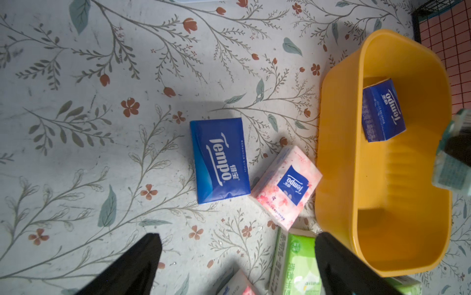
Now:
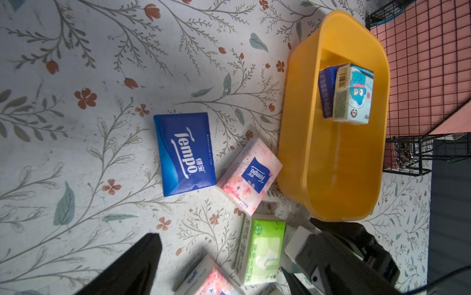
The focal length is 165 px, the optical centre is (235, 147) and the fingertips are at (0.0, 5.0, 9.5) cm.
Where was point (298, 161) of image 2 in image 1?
[343, 177]
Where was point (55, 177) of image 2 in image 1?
[101, 180]
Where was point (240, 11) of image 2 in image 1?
[273, 17]
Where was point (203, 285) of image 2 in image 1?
out of view
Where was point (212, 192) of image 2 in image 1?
[244, 202]
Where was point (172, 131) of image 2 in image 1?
[207, 136]
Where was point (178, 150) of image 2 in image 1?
[212, 156]
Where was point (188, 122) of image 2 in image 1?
[222, 127]
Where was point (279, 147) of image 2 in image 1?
[317, 156]
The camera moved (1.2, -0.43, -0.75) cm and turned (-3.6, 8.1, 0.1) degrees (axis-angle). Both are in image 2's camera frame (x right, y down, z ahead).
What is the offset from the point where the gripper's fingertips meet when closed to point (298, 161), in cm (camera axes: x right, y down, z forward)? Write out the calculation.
In image 1: (343, 177)
Lens distortion: small
Without the rotation = (343, 177) rotated by (3.6, -8.1, -0.1) degrees = (312, 164)
Disparity in x = 312 - 298 = 14 px
Pixels from centre = 312 - 235 = 77 px
Depth = (focal length * move right - pixels from centre * move ahead) / disparity = (165 * 1.2 - 77 * (-0.75)) / 14 = (198 - (-57.75)) / 14 = 255.75 / 14 = 18.3 cm
Right of the camera = (x - centre x) * depth / focal length = (298 - 235) * 18.3 / 165 = 7.0 cm
Down from the camera = (y - centre y) * depth / focal length = (161 - 147) * 18.3 / 165 = 1.6 cm
From the fingertips = (right, down, depth) - fingertips = (7.0, 1.6, 18.3) - (0.0, 5.0, 9.5) = (7.0, -3.4, 8.8) cm
Is that point where the fingertips would close? no
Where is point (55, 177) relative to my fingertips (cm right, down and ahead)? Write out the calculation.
In image 1: (101, 180)
Lens distortion: small
Without the rotation = (101, 180) rotated by (3.6, -8.1, -0.1) degrees = (59, 173)
Disparity in x = 59 - 55 = 4 px, too small to triangulate
Depth ~ 14.1 cm
Right of the camera ~ -15.4 cm
Down from the camera ~ 2.4 cm
From the fingertips = (right, down, depth) - fingertips = (-15.4, 2.4, 14.1) - (0.0, 5.0, 9.5) = (-15.4, -2.6, 4.6) cm
Is that point where the fingertips would close? no
